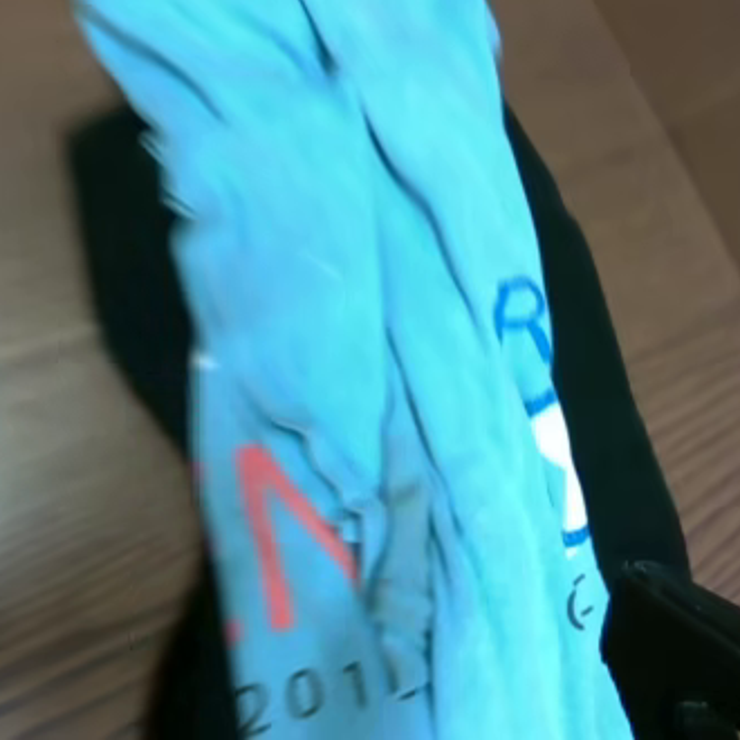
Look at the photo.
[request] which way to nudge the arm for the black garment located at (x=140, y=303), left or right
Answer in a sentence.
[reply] Aligning the TCP with the black garment located at (x=140, y=303) requires a shift to the left.
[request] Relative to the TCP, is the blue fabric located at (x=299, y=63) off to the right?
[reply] yes
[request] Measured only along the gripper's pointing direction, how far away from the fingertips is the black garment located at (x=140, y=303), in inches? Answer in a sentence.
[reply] Only counting the approach direction, the black garment located at (x=140, y=303) is forward of the fingertip plane by 5.6 in.
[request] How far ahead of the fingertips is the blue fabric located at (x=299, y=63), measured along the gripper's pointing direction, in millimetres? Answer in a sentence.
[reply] Measured along the approach axis, the fingertips are short of the blue fabric located at (x=299, y=63) by 207 mm.
